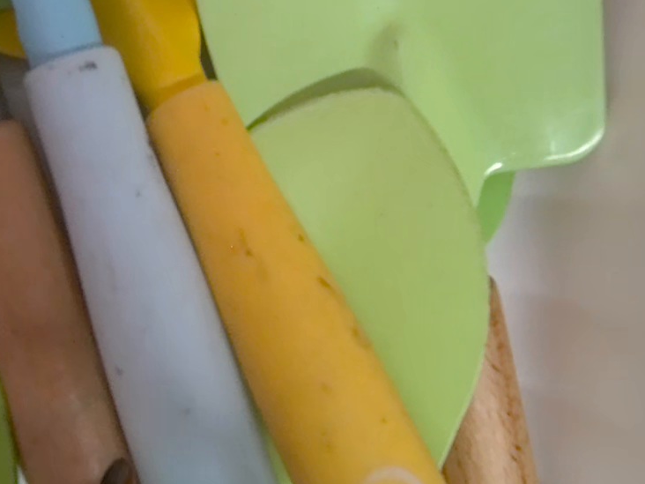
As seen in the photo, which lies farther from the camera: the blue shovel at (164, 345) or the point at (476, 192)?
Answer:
the point at (476, 192)
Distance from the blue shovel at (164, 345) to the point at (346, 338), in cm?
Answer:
3.1 cm
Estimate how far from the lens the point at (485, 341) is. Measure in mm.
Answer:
125 mm
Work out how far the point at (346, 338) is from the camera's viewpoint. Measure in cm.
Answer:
10.3 cm
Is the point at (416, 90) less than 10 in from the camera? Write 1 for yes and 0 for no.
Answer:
1
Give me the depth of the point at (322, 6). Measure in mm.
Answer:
110 mm
